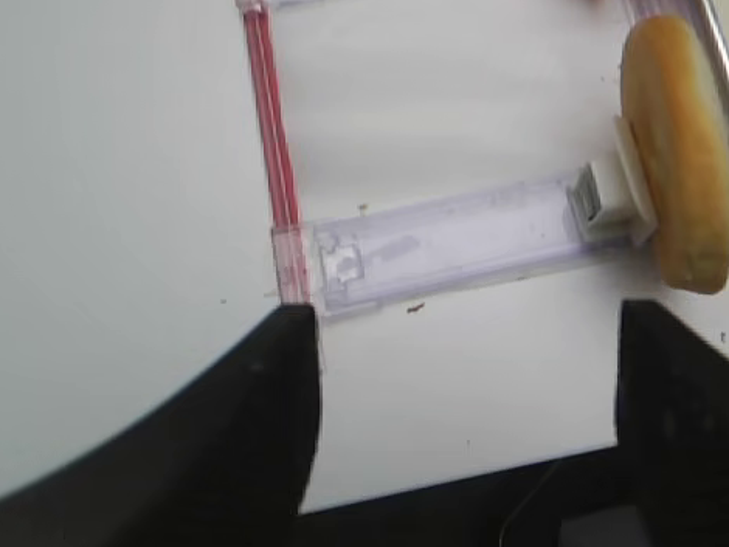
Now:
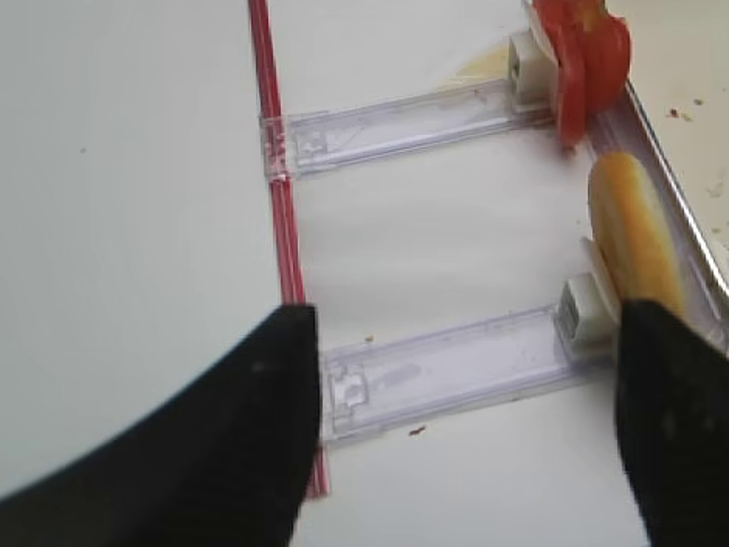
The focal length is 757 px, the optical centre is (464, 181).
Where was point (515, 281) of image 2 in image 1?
[527, 146]
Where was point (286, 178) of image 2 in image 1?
[261, 10]
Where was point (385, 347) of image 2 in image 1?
[380, 217]
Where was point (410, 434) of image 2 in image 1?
[408, 311]
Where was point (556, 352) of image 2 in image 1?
[568, 229]
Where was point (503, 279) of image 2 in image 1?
[513, 144]
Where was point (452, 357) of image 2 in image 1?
[453, 230]
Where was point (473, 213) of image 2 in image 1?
[482, 62]
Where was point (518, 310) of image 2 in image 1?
[529, 180]
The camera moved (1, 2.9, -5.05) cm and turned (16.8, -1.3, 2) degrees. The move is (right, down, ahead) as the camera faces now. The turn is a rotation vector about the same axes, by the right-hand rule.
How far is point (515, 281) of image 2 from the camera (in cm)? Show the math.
Same point in image 1: (527, 146)
Lens distortion: small
With the camera's turn undone = (527, 146) rotated by (-16.8, 1.3, -2) degrees = (549, 369)
Disparity in y = 369 − 281 = 88 px
Pixels from centre = 369 − 181 = 188 px
Depth = (focal length × move down − pixels from centre × move ahead) ÷ disparity = (757 × 2.9 − 188 × (-5.05)) ÷ 88 = (2195.3 − (-949.4)) ÷ 88 = 3144.7 ÷ 88 = 35.7 cm
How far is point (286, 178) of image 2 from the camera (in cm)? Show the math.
Same point in image 1: (261, 10)
Lens distortion: small
With the camera's turn undone = (261, 10) rotated by (-16.8, 1.3, -2) degrees = (282, 242)
Disparity in y = 242 − 178 = 64 px
Pixels from centre = 242 − 181 = 61 px
Depth = (focal length × move down − pixels from centre × move ahead) ÷ disparity = (757 × 2.9 − 61 × (-5.05)) ÷ 64 = (2195.3 − (-308.05)) ÷ 64 = 2503.35 ÷ 64 = 39.1 cm
